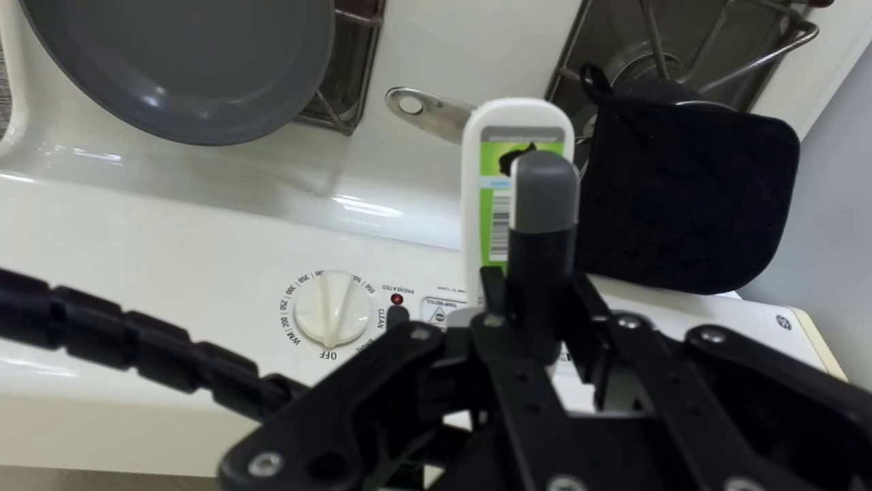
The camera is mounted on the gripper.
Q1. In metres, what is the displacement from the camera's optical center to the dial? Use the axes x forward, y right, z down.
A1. (0.315, -0.068, 0.039)

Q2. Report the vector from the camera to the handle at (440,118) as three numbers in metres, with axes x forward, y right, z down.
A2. (0.334, 0.000, -0.086)

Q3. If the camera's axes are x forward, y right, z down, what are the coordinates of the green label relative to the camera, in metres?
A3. (0.165, 0.022, -0.035)

